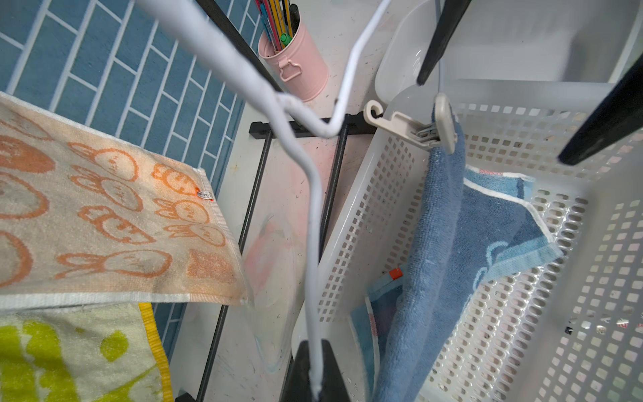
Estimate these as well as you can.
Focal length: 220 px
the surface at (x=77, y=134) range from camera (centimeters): 26
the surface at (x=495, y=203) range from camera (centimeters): 25
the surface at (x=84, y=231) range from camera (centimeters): 18
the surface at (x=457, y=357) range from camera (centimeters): 27
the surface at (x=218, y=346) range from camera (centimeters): 45
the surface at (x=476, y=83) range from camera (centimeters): 23
